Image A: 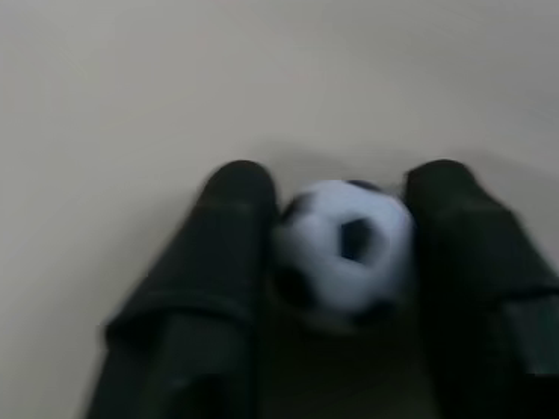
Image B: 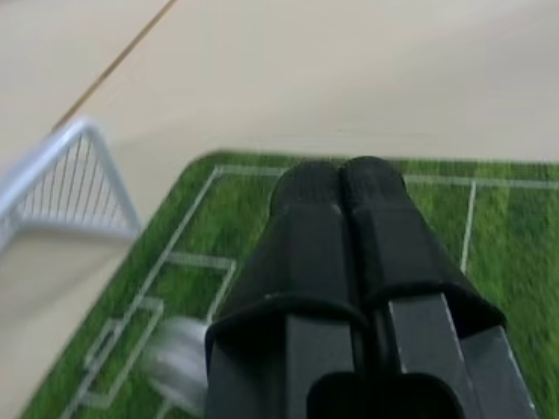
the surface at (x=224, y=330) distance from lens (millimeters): 66
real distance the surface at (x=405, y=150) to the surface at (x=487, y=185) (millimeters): 45
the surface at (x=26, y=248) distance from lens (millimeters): 276
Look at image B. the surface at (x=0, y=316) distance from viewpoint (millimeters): 245
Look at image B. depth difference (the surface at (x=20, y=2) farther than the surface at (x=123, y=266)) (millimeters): 320
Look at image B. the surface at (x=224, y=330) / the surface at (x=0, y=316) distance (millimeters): 211
